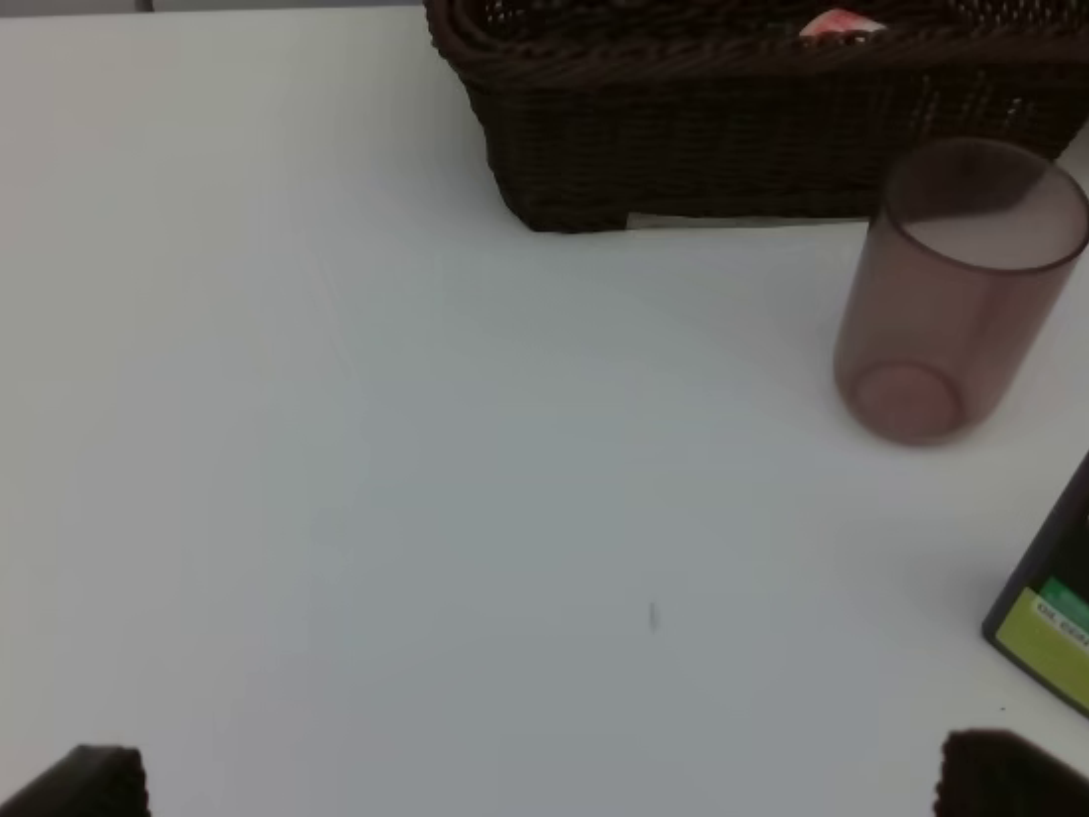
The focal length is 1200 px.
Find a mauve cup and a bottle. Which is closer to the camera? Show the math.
Mauve cup: pixel (980, 233), depth ≈ 43.9 cm
Bottle: pixel (1060, 619), depth ≈ 38.3 cm
Depths: 38.3 < 43.9
Closer: bottle
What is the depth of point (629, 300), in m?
0.536
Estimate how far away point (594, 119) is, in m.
0.503
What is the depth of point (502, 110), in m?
0.505
